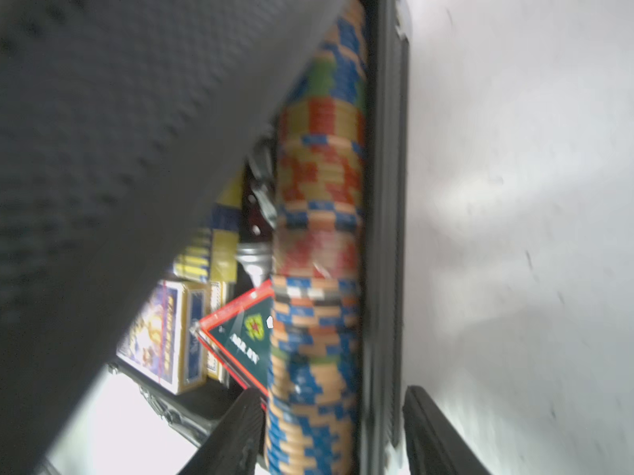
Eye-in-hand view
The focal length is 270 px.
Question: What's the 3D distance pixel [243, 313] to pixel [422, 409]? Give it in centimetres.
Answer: Roughly 8.9 centimetres in a straight line.

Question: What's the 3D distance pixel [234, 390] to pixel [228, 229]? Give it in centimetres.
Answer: Roughly 8.0 centimetres in a straight line.

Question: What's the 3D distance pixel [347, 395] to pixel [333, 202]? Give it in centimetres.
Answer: Roughly 6.6 centimetres in a straight line.

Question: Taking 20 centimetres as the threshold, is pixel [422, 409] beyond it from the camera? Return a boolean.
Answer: False

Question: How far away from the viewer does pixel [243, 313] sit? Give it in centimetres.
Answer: That's 13.2 centimetres.

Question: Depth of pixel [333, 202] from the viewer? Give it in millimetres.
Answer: Around 97 millimetres.

